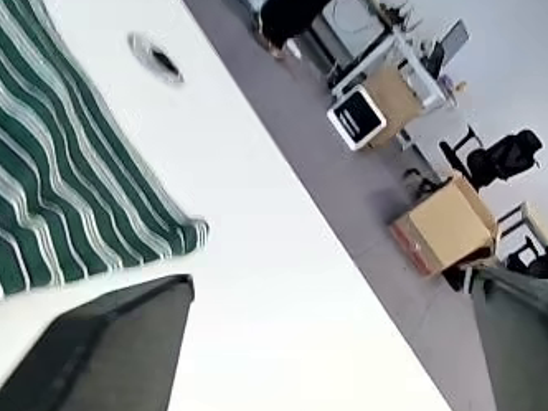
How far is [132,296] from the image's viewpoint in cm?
8.7

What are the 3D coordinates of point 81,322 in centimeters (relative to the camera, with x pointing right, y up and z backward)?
(-2.7, -1.7, -7.6)

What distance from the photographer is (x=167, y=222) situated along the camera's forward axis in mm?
343

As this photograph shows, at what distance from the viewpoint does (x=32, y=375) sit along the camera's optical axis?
6.8 centimetres

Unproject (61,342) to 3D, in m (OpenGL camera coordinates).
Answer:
(-0.028, -0.019, -0.072)

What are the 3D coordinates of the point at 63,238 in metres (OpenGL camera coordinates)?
(-0.103, -0.017, -0.268)

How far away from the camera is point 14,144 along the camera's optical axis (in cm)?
28.2

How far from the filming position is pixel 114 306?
0.265 ft

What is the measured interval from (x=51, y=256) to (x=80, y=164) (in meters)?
0.08

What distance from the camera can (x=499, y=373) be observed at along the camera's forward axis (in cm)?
8.4

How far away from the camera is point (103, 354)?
0.234 ft

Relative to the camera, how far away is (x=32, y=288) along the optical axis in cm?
24.1

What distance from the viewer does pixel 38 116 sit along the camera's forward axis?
31.3 cm
